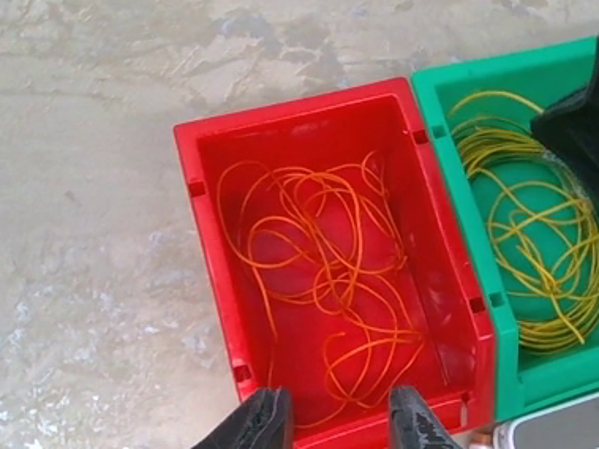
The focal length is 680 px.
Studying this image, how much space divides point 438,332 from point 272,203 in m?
0.118

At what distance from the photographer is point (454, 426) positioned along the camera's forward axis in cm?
33.7

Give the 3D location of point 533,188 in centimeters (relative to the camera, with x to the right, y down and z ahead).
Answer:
(14.5, -2.2, 41.1)

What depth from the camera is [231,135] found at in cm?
33.6

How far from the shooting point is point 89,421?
1.209ft

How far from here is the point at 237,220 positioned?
0.379 m

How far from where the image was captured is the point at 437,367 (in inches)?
14.70

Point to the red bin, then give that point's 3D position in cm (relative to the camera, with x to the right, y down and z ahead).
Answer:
(206, 234), at (-4.2, 0.6, 32.4)

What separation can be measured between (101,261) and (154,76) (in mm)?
119

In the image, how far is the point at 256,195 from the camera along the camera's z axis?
37.9cm

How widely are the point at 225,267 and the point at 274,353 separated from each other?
0.249 ft

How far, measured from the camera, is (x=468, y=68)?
35.0 centimetres

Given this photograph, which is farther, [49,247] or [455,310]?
[49,247]

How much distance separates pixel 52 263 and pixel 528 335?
0.891ft

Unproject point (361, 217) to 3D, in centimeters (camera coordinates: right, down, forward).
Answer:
(3.7, -0.4, 39.9)

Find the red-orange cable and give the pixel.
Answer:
(326, 252)

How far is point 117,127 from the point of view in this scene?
0.424 metres

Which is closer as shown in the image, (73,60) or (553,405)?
(553,405)

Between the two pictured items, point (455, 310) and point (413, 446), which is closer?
point (413, 446)
